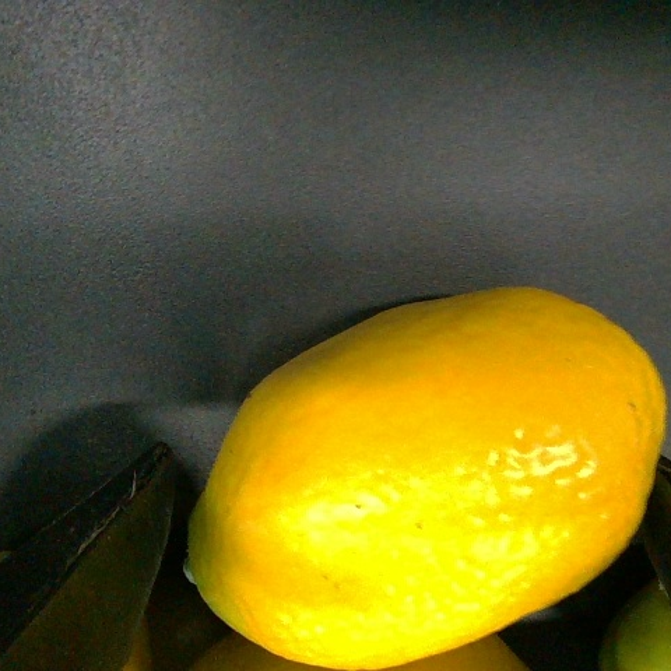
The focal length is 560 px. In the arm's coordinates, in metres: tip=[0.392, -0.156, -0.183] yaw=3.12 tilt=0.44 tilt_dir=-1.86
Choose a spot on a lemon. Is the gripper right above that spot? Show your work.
Lemon: pixel (427, 475)
Spot straight below the gripper: (400, 466)
Error right in the image ≈ -0.002 m
Error up in the image ≈ 0.007 m
Image right, in the arm's axes = (cos(yaw), sin(yaw)) = (cos(3.12), sin(3.12)) = (-1.000, 0.022)
Image up, in the arm's axes = (-sin(yaw), cos(yaw)) = (-0.022, -1.000)
Move = error right · image right + error up · image up = -0.002 · (-1.000, 0.022) + 0.007 · (-0.022, -1.000) = (0.002, -0.007) m
New position = tip + move = (0.392, -0.156) + (0.002, -0.007) = (0.394, -0.163) m
Distance to move = √(0.002² + (-0.007)²) = 0.007 m
Lined up (within 0.02 m)? 0.007 < 0.02, so yes
